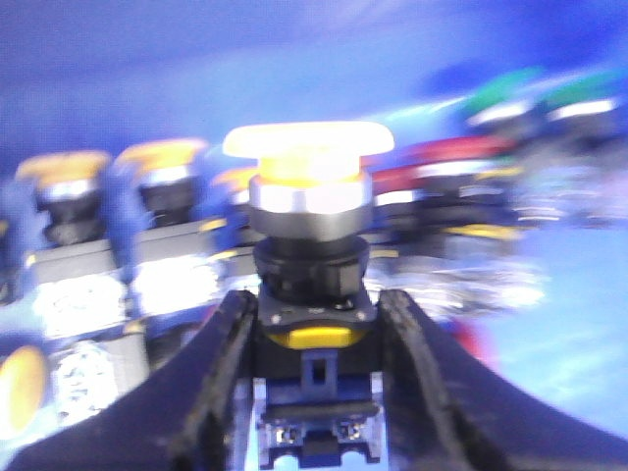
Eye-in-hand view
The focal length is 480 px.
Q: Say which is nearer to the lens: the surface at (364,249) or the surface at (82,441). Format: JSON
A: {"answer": "surface at (82,441)"}
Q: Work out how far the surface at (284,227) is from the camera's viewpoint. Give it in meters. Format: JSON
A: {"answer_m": 0.107}
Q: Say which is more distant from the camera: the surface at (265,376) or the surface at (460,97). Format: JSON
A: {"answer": "surface at (460,97)"}
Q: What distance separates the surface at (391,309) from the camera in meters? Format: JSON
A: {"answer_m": 0.110}
